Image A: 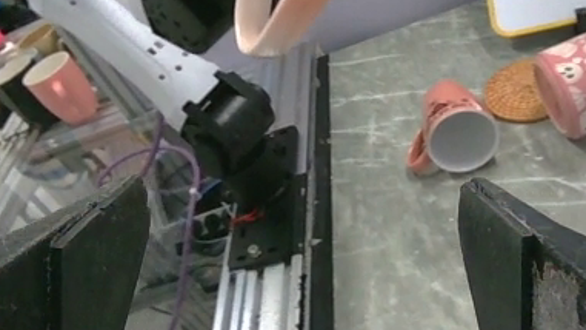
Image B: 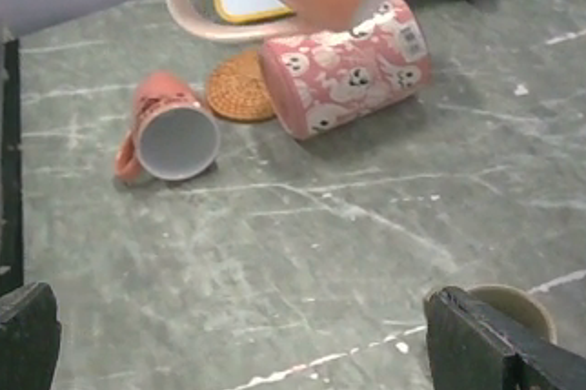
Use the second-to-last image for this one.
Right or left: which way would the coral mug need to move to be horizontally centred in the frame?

Left

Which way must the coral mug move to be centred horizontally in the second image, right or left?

Right

